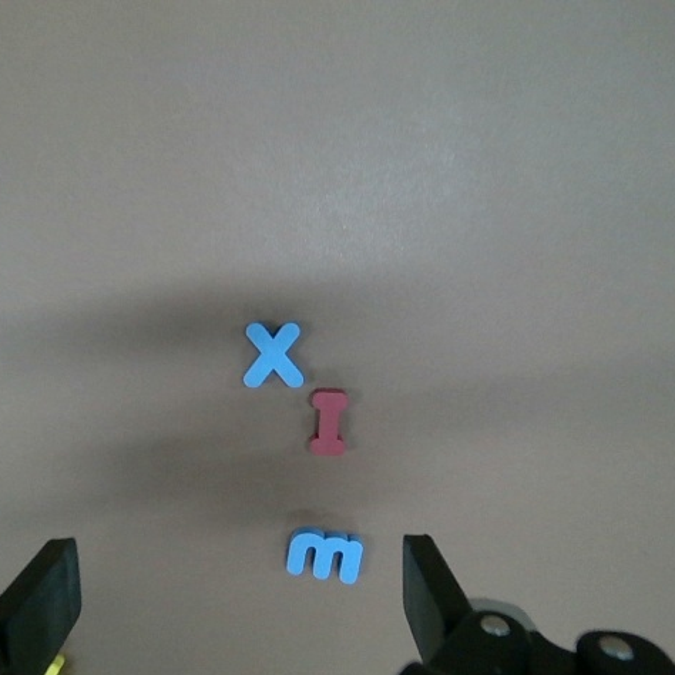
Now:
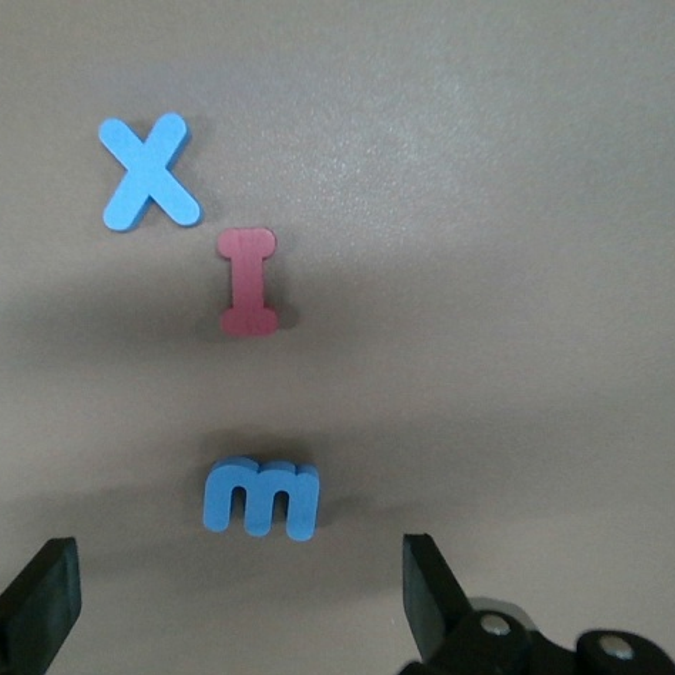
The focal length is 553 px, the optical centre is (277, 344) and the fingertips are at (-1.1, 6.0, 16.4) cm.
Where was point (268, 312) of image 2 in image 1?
[340, 441]
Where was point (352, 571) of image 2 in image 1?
[379, 605]
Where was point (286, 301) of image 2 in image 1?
[352, 434]
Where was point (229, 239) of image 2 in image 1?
[319, 396]
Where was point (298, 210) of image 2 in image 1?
[364, 380]
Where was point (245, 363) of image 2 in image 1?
[321, 470]
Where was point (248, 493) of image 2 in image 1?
[317, 551]
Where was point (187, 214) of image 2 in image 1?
[295, 381]
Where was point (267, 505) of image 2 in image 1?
[328, 559]
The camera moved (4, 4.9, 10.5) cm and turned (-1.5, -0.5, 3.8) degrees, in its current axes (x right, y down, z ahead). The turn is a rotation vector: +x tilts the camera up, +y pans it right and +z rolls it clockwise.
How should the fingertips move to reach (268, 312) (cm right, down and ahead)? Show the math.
Same point in image 1: (340, 441)
Lens distortion: small
Corrected for the turn = (340, 441) rotated by (1.5, 0.5, -3.8) degrees = (350, 422)
Shift in y = 422 - 312 = 110 px
Pixels from centre = 422 - 344 = 78 px
Depth = (focal length · move down - pixels from centre · move ahead) / shift = (553 · 4.9 - 78 · 10.5) / 110 = (2709.7 - 819) / 110 = 1890.7 / 110 = 17.2 cm
Right of the camera = (x - centre x) · depth / focal length = (268 - 277) · 17.2 / 553 = -0.3 cm
Down from the camera = (y - centre y) · depth / focal length = (312 - 344) · 17.2 / 553 = -1.0 cm
Offset = (right, down, depth) - fingertips = (-0.3, -1.0, 17.2) - (-1.1, 6.0, 16.4) = (0.8, -7.0, 0.8) cm
Between the fingers? no
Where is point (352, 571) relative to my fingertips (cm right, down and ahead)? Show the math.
Same point in image 1: (379, 605)
Lens distortion: too large to triangulate
Depth ≈ 18.9 cm
Right of the camera = (x - centre x) · depth / focal length = (352 - 277) · 18.9 / 553 = 2.6 cm
Down from the camera = (y - centre y) · depth / focal length = (571 - 344) · 18.9 / 553 = 7.8 cm
Offset = (right, down, depth) - fingertips = (2.6, 7.8, 18.9) - (-1.1, 6.0, 16.4) = (3.7, 1.8, 2.5) cm
Between the fingers? no
